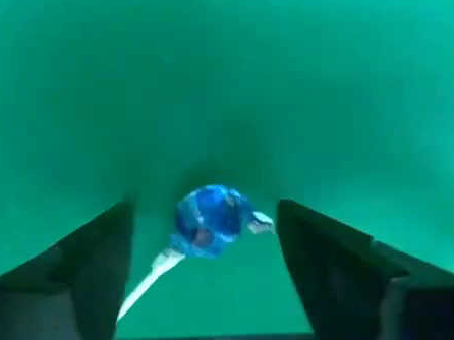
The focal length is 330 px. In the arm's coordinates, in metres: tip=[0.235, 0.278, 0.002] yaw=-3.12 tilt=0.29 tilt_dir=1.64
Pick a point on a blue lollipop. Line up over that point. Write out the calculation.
Blue lollipop: pixel (209, 218)
Where the gripper would land: (211, 214)
Offset right in the image ≈ -0.002 m
Offset up in the image ≈ 0.005 m
Image right, in the arm's axes = (cos(yaw), sin(yaw)) = (cos(-3.12), sin(-3.12)) = (-1.000, -0.022)
Image up, in the arm's axes = (-sin(yaw), cos(yaw)) = (0.022, -1.000)
Move = offset right × image right + offset up × image up = -0.002 × (-1.000, -0.022) + 0.005 × (0.022, -1.000) = (0.002, -0.005) m
Goal = tip + move = (0.235, 0.278) + (0.002, -0.005) = (0.237, 0.273) m
Distance to move = √(0.002² + (-0.005)²) = 0.005 m
Already lined up (within 0.02 m)? 0.005 < 0.02, so yes
